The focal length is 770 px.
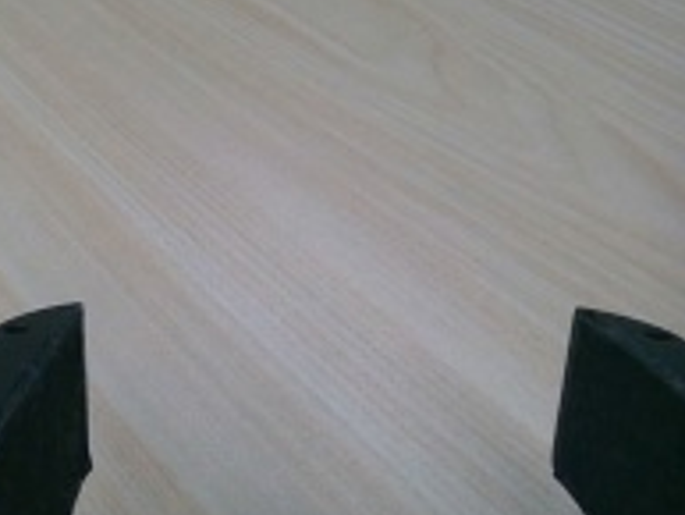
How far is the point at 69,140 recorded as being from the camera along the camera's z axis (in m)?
0.197

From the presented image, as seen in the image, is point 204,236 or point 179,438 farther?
point 204,236

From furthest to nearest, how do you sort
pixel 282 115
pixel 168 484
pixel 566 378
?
pixel 282 115, pixel 168 484, pixel 566 378

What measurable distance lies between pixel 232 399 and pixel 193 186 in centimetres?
6.3

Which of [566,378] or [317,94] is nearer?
[566,378]

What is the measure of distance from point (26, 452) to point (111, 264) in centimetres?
10.0

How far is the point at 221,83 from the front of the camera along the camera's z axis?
0.219 meters

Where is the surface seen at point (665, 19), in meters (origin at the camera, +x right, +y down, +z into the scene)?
(0.100, -0.075, 0.261)

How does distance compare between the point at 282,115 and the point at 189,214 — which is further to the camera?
the point at 282,115

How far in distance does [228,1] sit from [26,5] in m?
0.064

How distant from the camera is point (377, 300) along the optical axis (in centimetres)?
17.1

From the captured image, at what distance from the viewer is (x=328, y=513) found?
136 mm

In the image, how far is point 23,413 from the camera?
0.235ft

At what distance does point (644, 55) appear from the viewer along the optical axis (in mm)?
246

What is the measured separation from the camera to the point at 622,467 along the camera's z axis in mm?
90

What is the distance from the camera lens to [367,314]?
167 mm

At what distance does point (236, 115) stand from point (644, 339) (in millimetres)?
142

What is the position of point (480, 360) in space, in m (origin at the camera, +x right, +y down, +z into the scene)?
(0.028, 0.021, 0.162)

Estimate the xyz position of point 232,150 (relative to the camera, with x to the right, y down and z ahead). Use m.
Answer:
(-0.029, -0.027, 0.200)

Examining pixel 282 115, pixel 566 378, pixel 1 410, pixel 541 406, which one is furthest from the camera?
pixel 282 115

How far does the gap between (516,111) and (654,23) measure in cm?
7.1

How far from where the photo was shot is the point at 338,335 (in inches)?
6.42

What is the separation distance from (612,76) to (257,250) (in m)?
0.125
